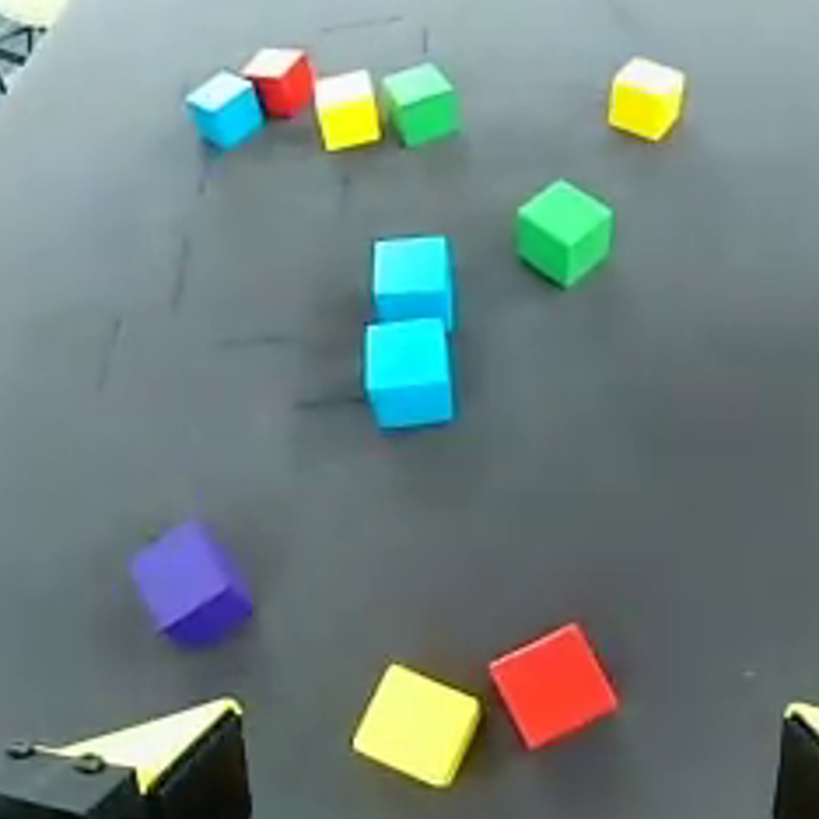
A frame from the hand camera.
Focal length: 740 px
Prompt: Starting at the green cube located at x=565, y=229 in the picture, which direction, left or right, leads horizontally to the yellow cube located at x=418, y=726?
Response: left

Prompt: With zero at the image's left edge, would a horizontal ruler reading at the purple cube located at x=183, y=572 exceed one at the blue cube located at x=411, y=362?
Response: no

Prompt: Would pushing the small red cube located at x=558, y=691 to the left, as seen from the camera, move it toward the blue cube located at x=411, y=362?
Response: yes

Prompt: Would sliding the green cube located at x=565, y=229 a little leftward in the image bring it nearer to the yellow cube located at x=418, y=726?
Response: yes

